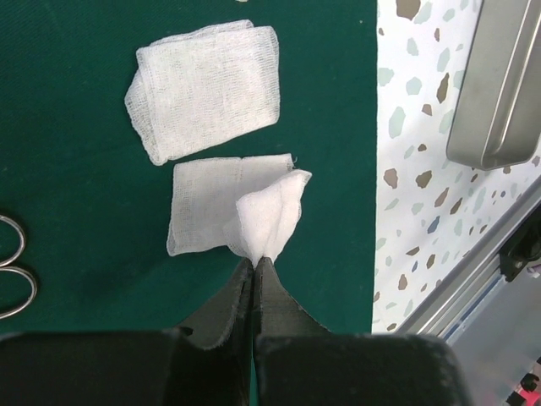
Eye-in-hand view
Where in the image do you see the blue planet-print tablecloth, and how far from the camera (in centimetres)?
I can't see the blue planet-print tablecloth here.
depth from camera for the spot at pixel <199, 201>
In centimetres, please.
Roughly 16.5 cm.
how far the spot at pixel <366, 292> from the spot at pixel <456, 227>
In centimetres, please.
Straight line: 12.3 cm.
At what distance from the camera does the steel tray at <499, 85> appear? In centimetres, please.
Looks like 22.7 cm.
